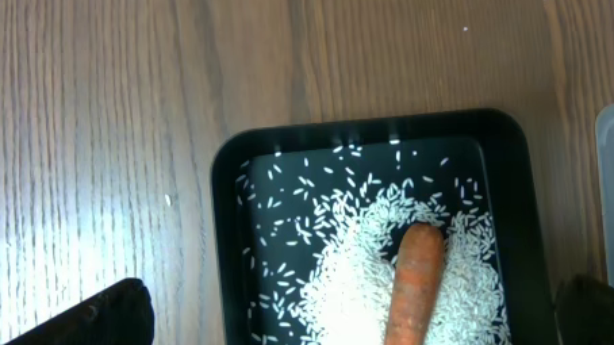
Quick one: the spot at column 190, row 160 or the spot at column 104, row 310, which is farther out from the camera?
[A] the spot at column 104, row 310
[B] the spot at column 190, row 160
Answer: [B] the spot at column 190, row 160
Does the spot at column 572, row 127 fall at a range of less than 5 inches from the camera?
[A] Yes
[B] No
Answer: [B] No
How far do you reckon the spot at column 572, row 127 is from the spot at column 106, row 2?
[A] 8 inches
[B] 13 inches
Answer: [B] 13 inches
